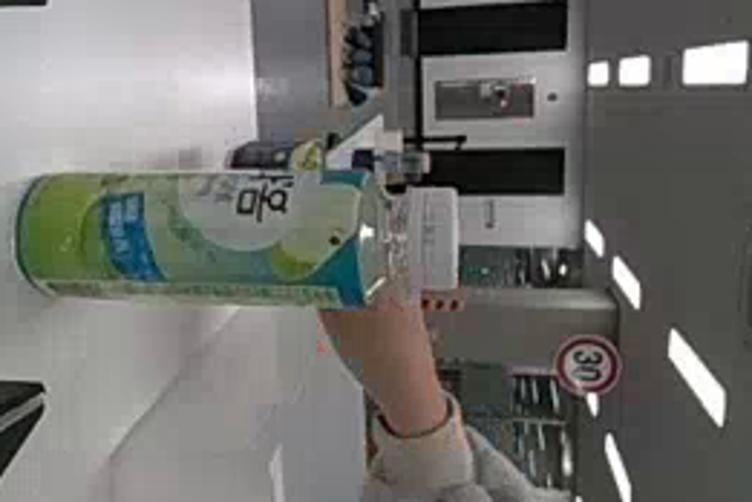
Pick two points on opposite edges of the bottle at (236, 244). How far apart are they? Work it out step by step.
Physical size: about 5.5 cm
Opposite edges: (236, 174), (236, 304)
Size in the image = 304 - 174 = 130 px
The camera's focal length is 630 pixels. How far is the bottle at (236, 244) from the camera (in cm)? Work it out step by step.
Distance = focal length * physical size / size in the image = 630 * 5.5 / 130 = 26.7 cm
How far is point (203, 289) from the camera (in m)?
0.264
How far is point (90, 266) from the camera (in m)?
0.269
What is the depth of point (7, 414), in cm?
15.3
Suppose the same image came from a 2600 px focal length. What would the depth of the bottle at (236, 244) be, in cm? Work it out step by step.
Distance = focal length * physical size / size in the image = 2600 * 5.5 / 130 = 110.0 cm
